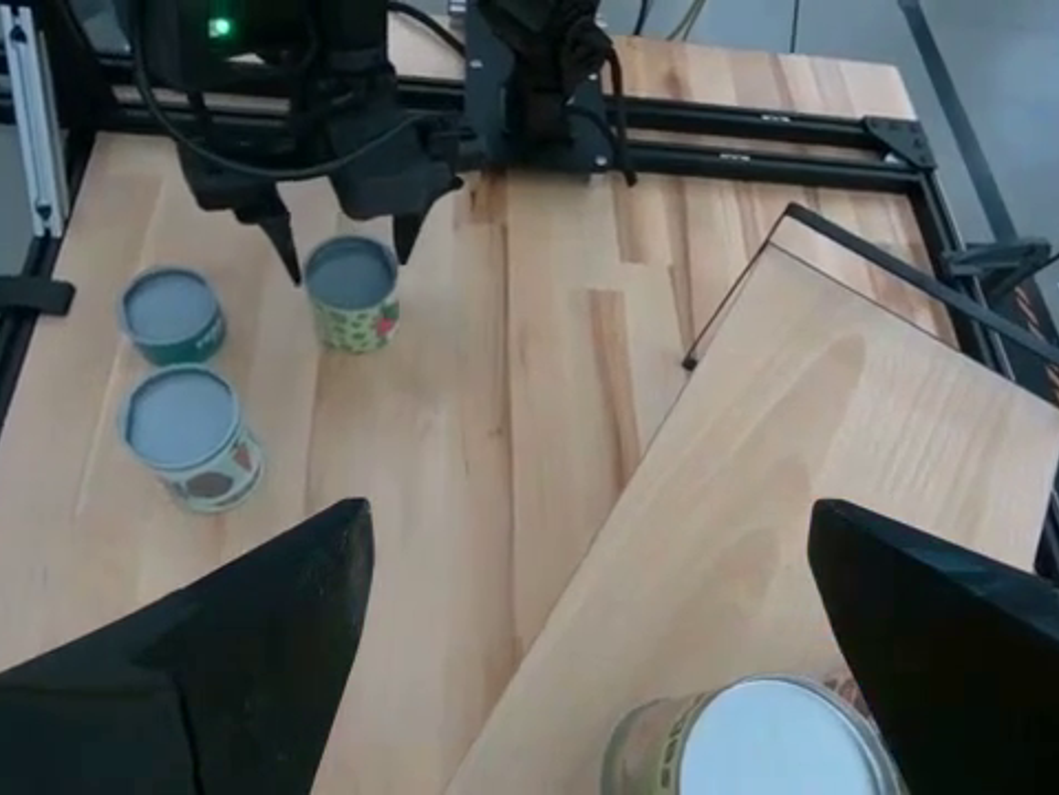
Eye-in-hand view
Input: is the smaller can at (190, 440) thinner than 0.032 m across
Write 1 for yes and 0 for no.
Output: 0
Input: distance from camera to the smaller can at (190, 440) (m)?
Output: The smaller can at (190, 440) sits about 0.400 m away.
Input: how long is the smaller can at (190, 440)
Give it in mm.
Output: Somewhere around 92 mm.
